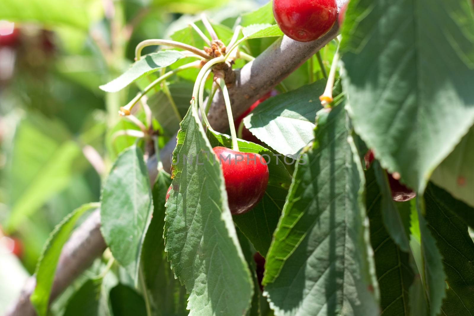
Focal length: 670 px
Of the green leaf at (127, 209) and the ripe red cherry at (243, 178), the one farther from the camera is the green leaf.
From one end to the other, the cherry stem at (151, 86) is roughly four centimetres.
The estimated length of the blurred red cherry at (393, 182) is two centimetres.
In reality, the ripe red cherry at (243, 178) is two centimetres wide.
